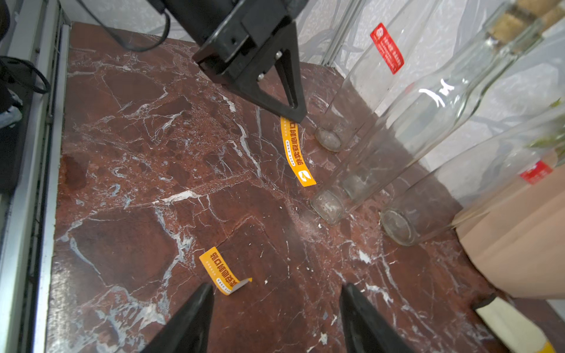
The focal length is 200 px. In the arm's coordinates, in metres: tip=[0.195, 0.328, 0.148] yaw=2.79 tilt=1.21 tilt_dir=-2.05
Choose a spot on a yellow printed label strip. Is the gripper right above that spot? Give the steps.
Yellow printed label strip: pixel (289, 126)
Going straight down, the gripper lands at: (229, 328)
Gap right in the image ≈ 0.014 m
Gap up in the image ≈ 0.144 m
Image right, in the arm's axes = (cos(yaw), sin(yaw)) = (cos(2.79), sin(2.79)) = (-0.939, 0.344)
Image up, in the arm's axes = (-sin(yaw), cos(yaw)) = (-0.344, -0.939)
Move = gap right × image right + gap up × image up = 0.014 × (-0.939, 0.344) + 0.144 × (-0.344, -0.939) = (-0.063, -0.130) m
Target = tip + move = (0.195, 0.328) + (-0.063, -0.130) = (0.132, 0.198) m
Length of the move = √((-0.063)² + (-0.130)²) = 0.144 m
Lined up (within 0.02 m)? 0.144 ≥ 0.02, so no
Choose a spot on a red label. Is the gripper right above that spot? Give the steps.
Red label: pixel (387, 48)
Going straight down, the gripper lands at: (229, 328)
Gap right in the image ≈ 0.146 m
Gap up in the image ≈ 0.300 m
Image right, in the arm's axes = (cos(yaw), sin(yaw)) = (cos(2.79), sin(2.79)) = (-0.939, 0.344)
Image up, in the arm's axes = (-sin(yaw), cos(yaw)) = (-0.344, -0.939)
Move = gap right × image right + gap up × image up = 0.146 × (-0.939, 0.344) + 0.300 × (-0.344, -0.939) = (-0.240, -0.231) m
Target = tip + move = (0.195, 0.328) + (-0.240, -0.231) = (-0.045, 0.097) m
Length of the move = √((-0.240)² + (-0.231)²) = 0.333 m
Lined up (within 0.02 m)? 0.333 ≥ 0.02, so no
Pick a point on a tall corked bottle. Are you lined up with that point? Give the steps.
Tall corked bottle: pixel (360, 96)
Going straight down, the gripper lands at: (229, 328)
Gap right in the image ≈ 0.151 m
Gap up in the image ≈ 0.297 m
Image right, in the arm's axes = (cos(yaw), sin(yaw)) = (cos(2.79), sin(2.79)) = (-0.939, 0.344)
Image up, in the arm's axes = (-sin(yaw), cos(yaw)) = (-0.344, -0.939)
Move = gap right × image right + gap up × image up = 0.151 × (-0.939, 0.344) + 0.297 × (-0.344, -0.939) = (-0.244, -0.227) m
Target = tip + move = (0.195, 0.328) + (-0.244, -0.227) = (-0.049, 0.101) m
Length of the move = √((-0.244)² + (-0.227)²) = 0.333 m
Lined up (within 0.02 m)? 0.333 ≥ 0.02, so no
